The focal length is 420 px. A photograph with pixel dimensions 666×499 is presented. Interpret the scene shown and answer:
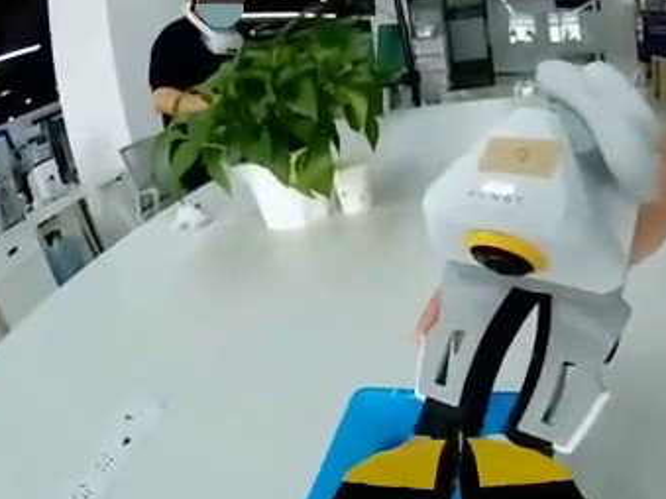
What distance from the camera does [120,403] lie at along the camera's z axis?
38.5 centimetres

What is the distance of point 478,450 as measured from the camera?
0.099m

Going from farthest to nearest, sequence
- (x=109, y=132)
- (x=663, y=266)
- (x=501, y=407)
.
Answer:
1. (x=109, y=132)
2. (x=663, y=266)
3. (x=501, y=407)

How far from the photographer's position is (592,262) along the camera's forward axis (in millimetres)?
113

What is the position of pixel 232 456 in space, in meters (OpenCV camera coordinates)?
(-0.088, 0.158, 0.292)

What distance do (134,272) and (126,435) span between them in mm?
441

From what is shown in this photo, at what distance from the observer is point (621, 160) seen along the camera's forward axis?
9.9 cm

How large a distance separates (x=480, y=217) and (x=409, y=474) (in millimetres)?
76

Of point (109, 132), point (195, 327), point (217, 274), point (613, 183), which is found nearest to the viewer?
point (613, 183)

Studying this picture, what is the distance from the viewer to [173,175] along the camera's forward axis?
1.847 feet

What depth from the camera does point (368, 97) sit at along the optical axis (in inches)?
22.65

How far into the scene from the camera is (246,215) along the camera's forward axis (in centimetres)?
83.8

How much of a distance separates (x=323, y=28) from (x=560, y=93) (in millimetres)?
564

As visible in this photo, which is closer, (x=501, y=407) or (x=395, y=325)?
(x=501, y=407)

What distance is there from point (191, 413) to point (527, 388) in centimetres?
30.8

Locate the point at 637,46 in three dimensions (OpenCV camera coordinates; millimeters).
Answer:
(3818, -2824, 3906)

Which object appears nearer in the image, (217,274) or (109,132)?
(217,274)

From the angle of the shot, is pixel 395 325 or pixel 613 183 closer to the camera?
pixel 613 183

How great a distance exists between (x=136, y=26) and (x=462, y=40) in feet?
13.724

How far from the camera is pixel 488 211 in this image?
11.6 cm

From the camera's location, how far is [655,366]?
23.5cm

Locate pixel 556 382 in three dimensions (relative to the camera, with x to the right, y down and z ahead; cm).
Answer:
(8.6, 5.4, 14.0)

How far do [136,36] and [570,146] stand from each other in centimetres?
328.4
